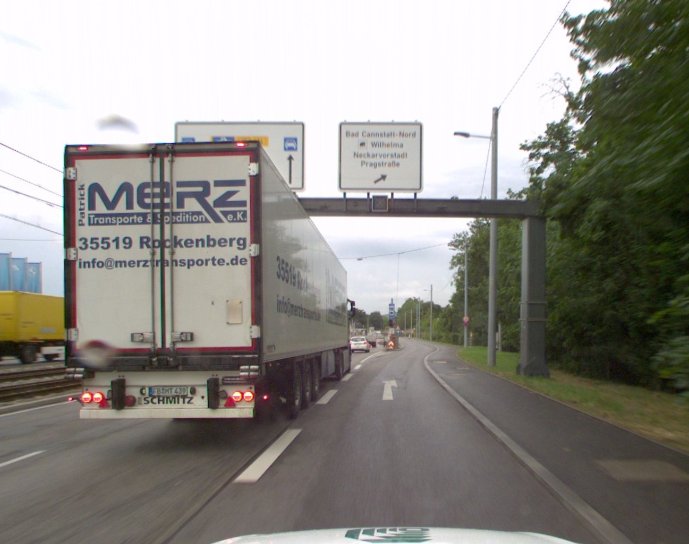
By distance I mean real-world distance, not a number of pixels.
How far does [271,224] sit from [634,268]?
10.5 meters

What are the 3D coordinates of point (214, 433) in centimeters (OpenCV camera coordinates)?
(-201, 252, 803)

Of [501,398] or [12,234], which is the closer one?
[12,234]

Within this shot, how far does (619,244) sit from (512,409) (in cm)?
751

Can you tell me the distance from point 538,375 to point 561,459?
1010cm

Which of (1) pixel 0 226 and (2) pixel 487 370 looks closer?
(1) pixel 0 226

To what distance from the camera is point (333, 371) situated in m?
16.6

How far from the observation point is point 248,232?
624 cm

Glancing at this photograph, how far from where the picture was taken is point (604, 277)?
44.9 ft

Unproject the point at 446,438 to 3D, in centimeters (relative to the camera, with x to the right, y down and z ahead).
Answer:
(150, 239, 715)

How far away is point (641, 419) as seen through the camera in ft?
25.1

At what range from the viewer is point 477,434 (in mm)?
7361

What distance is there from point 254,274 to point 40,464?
10.8 ft

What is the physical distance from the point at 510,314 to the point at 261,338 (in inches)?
1044

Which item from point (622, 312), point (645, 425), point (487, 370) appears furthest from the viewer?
point (487, 370)

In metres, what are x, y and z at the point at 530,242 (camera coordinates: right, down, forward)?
(6.07, -0.90, 16.42)

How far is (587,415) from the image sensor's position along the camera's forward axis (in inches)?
327

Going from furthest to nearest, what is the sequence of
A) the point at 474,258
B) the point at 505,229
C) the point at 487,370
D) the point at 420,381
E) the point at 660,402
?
the point at 474,258
the point at 505,229
the point at 487,370
the point at 420,381
the point at 660,402

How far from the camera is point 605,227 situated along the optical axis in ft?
48.0

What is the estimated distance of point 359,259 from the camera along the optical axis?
173ft

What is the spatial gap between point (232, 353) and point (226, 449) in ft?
5.01

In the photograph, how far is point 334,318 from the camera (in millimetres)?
15523

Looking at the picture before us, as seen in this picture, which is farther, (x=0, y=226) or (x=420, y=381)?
(x=420, y=381)
